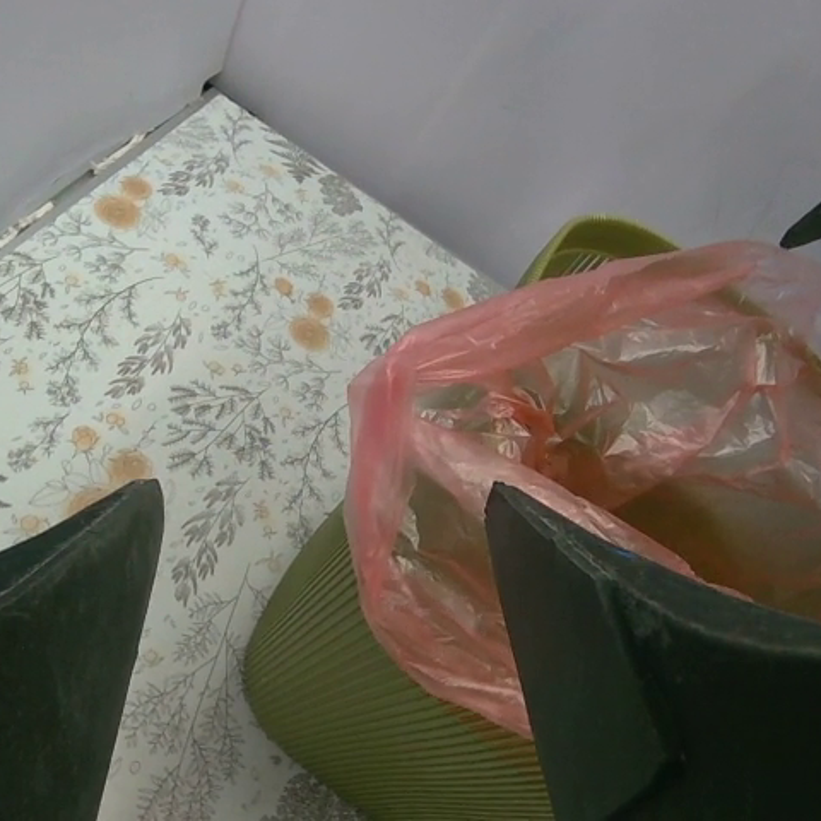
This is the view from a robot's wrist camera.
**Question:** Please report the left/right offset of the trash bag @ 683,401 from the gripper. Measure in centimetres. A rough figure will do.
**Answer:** 15 to the right

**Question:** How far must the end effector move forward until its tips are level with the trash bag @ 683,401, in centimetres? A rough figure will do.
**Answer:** 10

